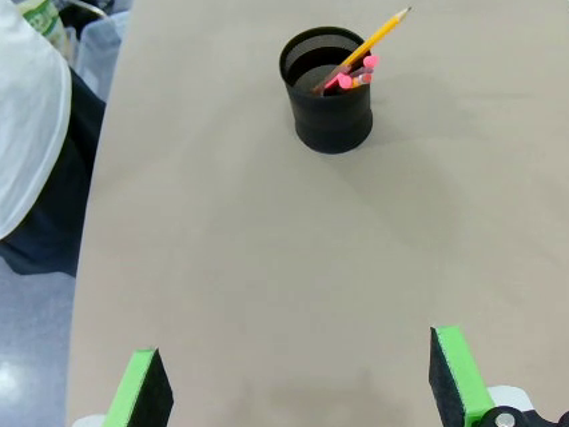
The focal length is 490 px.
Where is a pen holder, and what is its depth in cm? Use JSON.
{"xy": [331, 122], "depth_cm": 43.7}
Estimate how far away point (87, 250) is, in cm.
49.9
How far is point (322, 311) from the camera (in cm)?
43.8
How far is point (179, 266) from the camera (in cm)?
47.6
